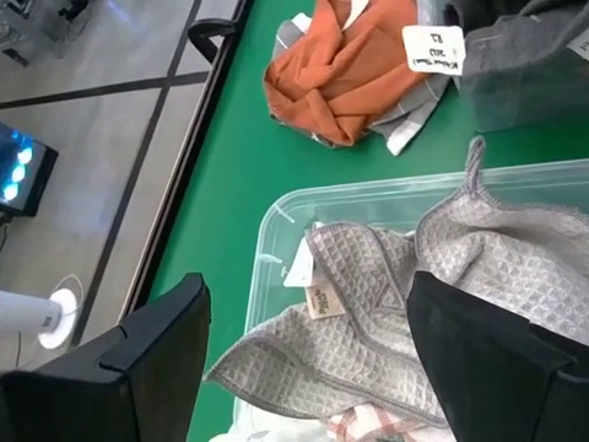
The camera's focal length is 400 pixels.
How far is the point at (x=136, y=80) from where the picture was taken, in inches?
Around 91.1 in.
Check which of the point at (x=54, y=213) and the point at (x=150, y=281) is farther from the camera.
I'd go with the point at (x=54, y=213).
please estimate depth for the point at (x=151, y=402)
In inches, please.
Its depth is about 2.6 in.
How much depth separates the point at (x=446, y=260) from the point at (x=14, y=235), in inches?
Approximately 85.2 in.
